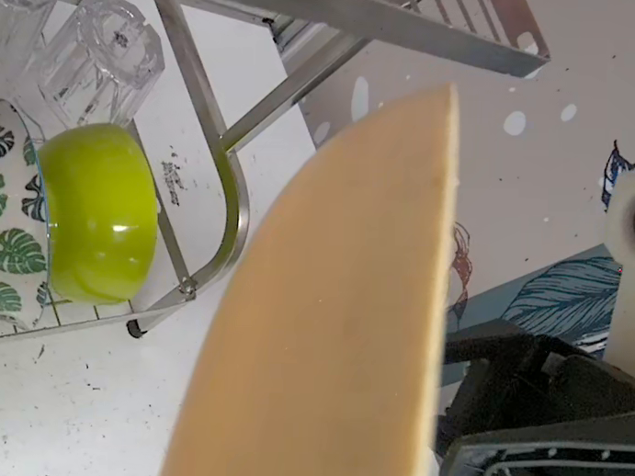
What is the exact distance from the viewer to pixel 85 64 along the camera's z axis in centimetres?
39.6

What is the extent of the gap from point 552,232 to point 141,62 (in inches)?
20.84

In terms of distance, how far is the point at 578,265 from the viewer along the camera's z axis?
30.75 inches

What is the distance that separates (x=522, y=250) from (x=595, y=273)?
2.92 inches

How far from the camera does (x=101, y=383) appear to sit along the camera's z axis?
44.8 centimetres

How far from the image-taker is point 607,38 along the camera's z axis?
767mm

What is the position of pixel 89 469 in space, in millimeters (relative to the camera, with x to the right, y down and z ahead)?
(-161, 155, 407)

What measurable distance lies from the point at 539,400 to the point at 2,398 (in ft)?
1.029

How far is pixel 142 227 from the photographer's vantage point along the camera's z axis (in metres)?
0.357

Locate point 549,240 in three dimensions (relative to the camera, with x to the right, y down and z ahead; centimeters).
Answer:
(23.8, 1.1, 79.6)

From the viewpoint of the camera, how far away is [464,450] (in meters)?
0.219

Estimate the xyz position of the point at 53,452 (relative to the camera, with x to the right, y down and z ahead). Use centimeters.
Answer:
(-18.1, 13.9, 39.0)

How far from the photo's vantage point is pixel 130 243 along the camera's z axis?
0.352 m

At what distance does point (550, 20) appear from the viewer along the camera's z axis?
795 millimetres

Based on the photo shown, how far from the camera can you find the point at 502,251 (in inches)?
32.40
